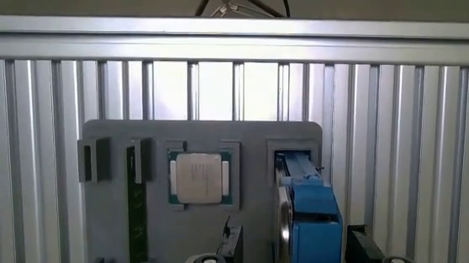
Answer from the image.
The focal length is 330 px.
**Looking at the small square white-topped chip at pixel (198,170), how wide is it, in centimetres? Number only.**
3.7

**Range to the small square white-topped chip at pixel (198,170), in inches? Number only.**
10.6

